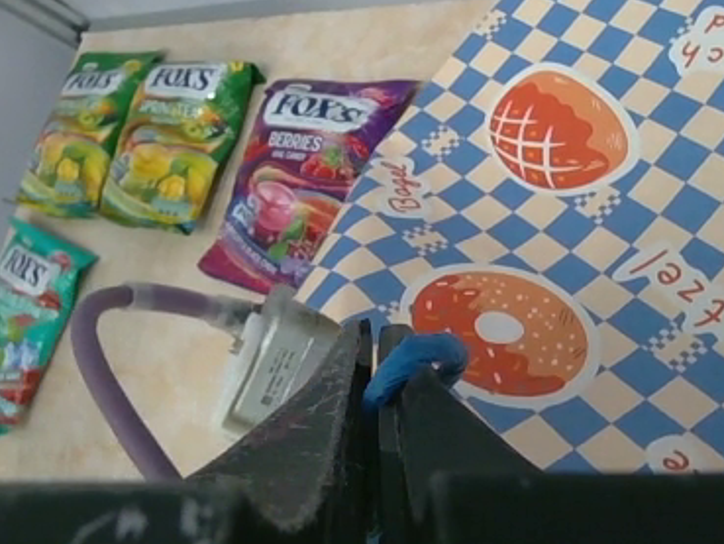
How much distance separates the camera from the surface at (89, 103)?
I'd estimate 27.5 inches.
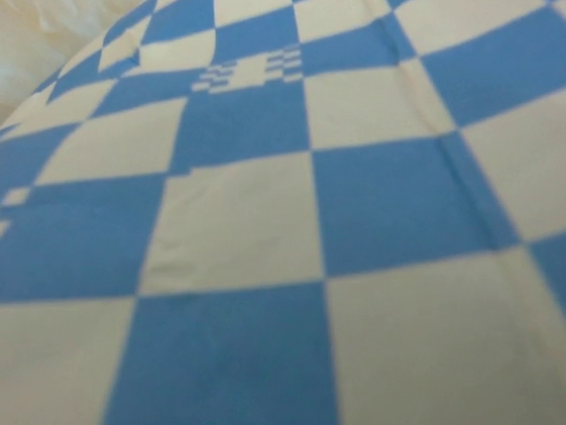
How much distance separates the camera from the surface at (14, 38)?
I'd estimate 5.2 inches.
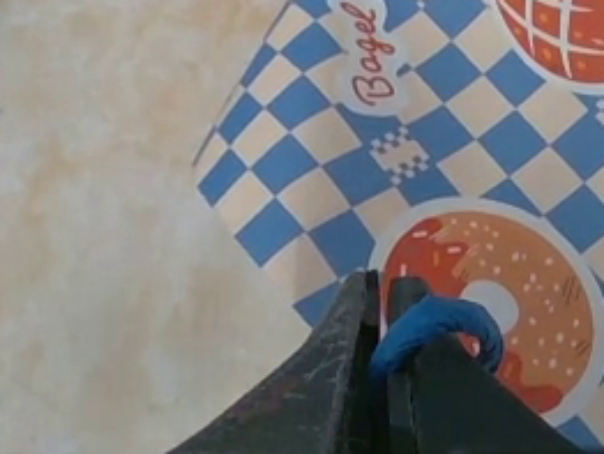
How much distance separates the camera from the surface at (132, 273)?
I'd estimate 16.5 inches.
